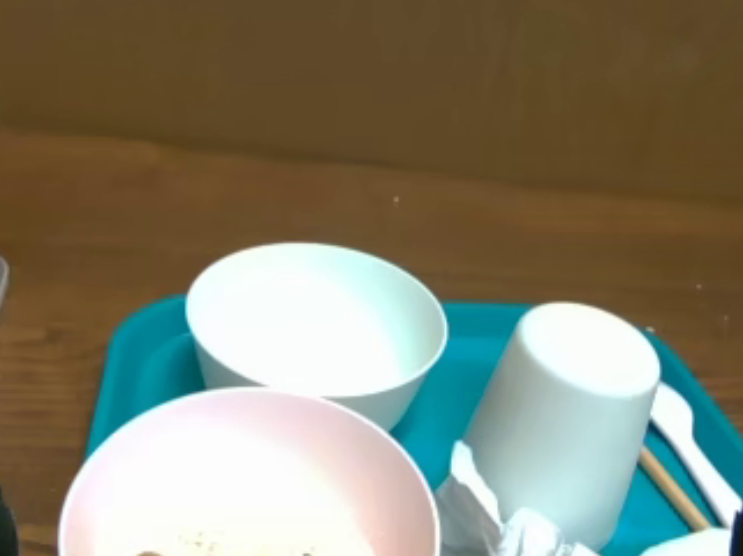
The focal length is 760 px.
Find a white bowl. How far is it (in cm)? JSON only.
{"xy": [313, 318], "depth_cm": 38.7}
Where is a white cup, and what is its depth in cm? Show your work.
Pixel: (554, 434)
Opposite edges: (487, 389), (639, 444)
Size in pixels = √((639 − 487)² + (444 − 389)²) = 162 px
Real size ≈ 6.0 cm
Distance = focal length × real size / size in pixels = 760 × 6.0 / 162 = 28.1 cm
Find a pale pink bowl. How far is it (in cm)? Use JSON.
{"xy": [230, 441], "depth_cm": 28.4}
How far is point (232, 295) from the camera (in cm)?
36.7
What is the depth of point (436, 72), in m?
0.588
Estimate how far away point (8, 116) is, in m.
0.570
